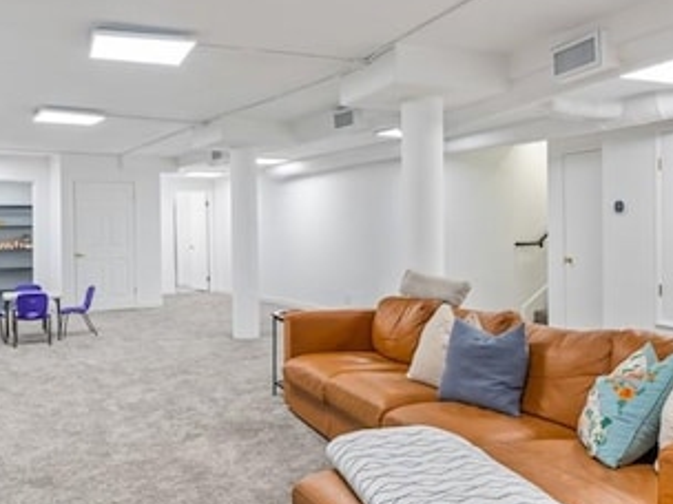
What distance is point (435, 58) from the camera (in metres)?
4.49

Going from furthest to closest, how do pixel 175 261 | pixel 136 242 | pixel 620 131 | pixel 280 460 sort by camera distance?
pixel 175 261 > pixel 136 242 > pixel 620 131 > pixel 280 460

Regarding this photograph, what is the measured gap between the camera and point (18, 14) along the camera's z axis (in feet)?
12.1

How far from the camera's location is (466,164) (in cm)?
817

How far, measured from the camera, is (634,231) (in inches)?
242

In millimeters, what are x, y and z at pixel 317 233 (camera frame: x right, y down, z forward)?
(-287, -296, 10230)

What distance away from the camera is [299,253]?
10.7 metres

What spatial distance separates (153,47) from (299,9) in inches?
41.4

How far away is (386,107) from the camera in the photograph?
519 centimetres

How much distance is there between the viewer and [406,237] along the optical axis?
200 inches

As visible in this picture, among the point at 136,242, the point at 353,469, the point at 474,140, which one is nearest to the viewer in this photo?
the point at 353,469

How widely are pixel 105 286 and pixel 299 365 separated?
7088 millimetres

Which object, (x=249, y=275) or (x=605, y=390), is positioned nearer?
(x=605, y=390)

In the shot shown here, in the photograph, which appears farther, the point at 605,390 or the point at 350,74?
the point at 350,74

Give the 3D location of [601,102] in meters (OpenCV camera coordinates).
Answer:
(2.24, -1.27, 5.69)

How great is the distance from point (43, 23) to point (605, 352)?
347cm

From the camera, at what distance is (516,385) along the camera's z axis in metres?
3.08

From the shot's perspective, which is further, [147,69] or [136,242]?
[136,242]

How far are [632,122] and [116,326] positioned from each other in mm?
6522

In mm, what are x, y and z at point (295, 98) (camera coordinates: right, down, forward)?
(-383, -1438, 6246)

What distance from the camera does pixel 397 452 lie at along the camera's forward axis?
225cm

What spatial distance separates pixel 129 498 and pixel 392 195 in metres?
5.89

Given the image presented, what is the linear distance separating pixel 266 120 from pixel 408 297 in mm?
3730
